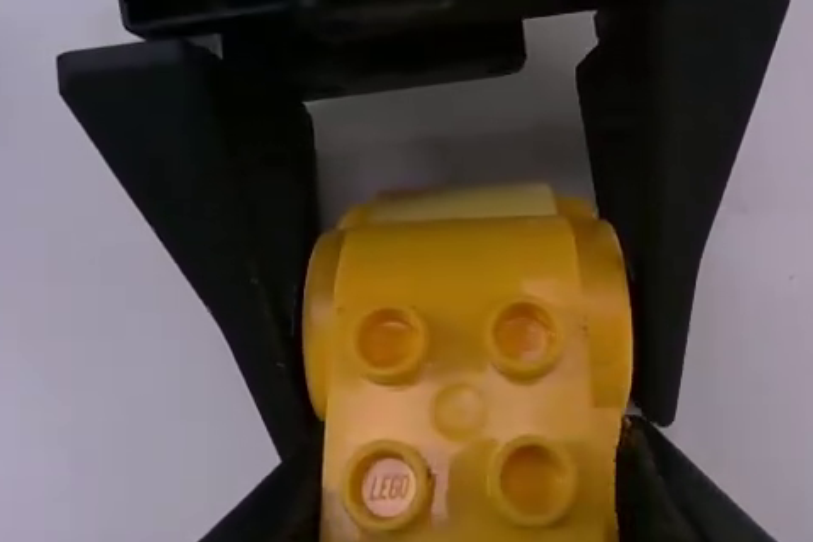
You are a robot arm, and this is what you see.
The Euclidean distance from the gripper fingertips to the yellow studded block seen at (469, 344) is 25 mm.
